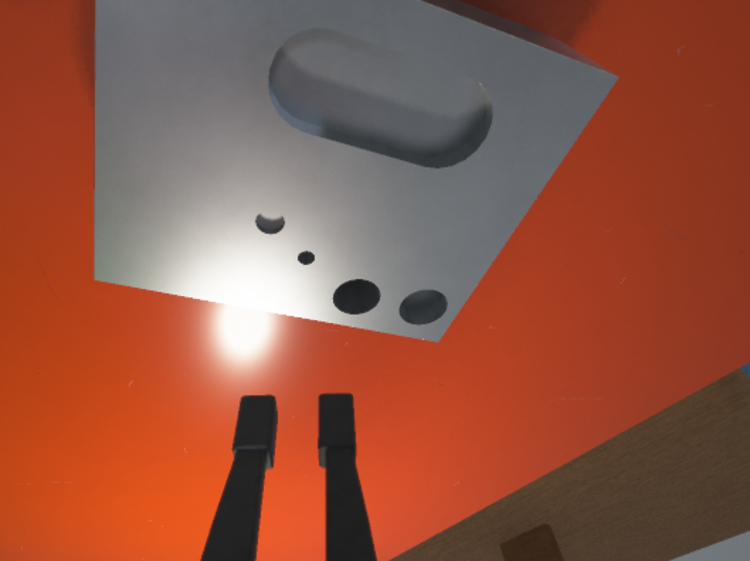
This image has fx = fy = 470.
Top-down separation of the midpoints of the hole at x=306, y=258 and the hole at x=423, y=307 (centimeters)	7.9
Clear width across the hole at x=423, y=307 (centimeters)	2.9
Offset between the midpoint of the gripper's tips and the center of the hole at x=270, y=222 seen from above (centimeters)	2.6
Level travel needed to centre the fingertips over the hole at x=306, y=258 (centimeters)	4.5
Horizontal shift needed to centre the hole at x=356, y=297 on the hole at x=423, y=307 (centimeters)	4.1
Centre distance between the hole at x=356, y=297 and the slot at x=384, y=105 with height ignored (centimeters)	10.9
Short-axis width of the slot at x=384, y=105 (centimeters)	4.2
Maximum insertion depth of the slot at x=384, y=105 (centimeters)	1.2
